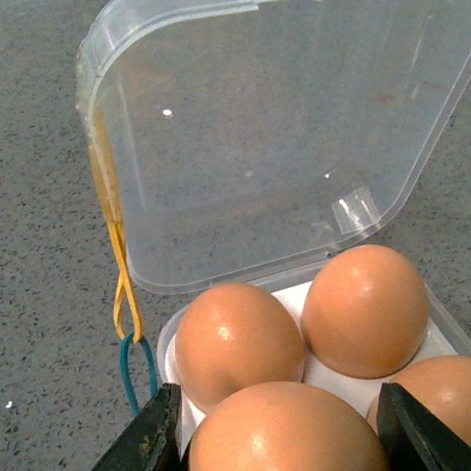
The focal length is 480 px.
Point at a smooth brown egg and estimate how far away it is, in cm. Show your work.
Location: (239, 340)
Endpoints: (177, 362), (293, 320)
Apparent span = sqrt((293 - 177)^2 + (362 - 320)^2) = 123 px
Actual span ≈ 3.6 cm
Depth = focal length * actual span / apparent span = 480 * 3.6 / 123 = 14.0 cm
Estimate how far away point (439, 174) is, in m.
0.270
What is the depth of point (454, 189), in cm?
26.1
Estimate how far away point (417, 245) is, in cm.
23.6
